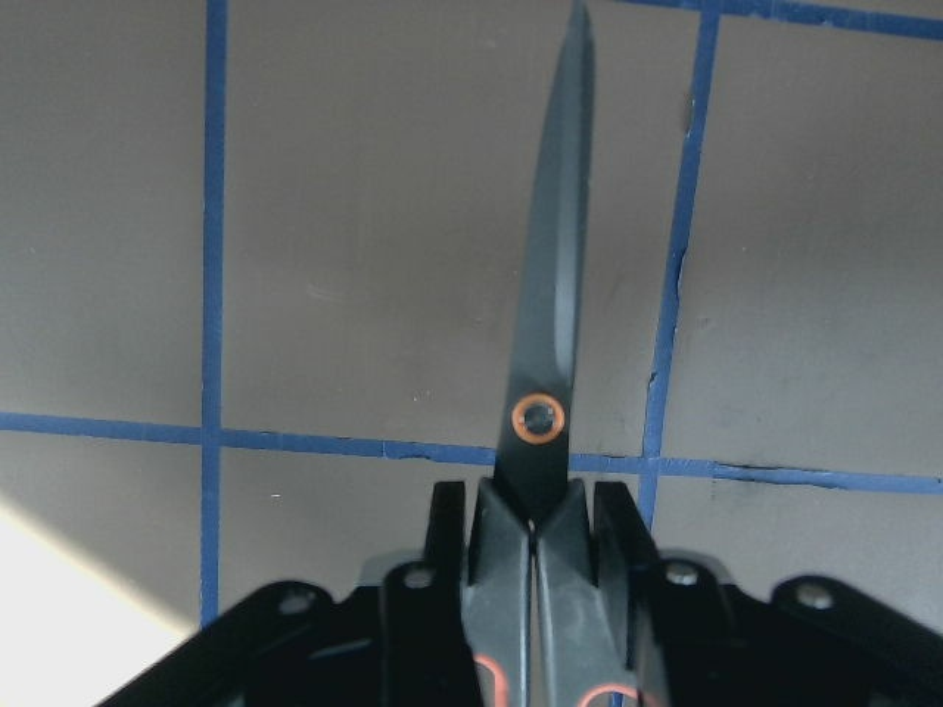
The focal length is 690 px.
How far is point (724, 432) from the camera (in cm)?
38.0
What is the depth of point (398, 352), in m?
0.364
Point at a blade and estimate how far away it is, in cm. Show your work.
Position in the image: (535, 427)
Opposite edges: (524, 259), (580, 264)
Size in the image = √((580 - 524)² + (264 - 259)²) = 56 px
Actual size ≈ 1.1 cm
Distance from the camera = focal length × actual size / size in the image = 690 × 1.1 / 56 = 13.6 cm
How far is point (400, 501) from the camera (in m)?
0.380
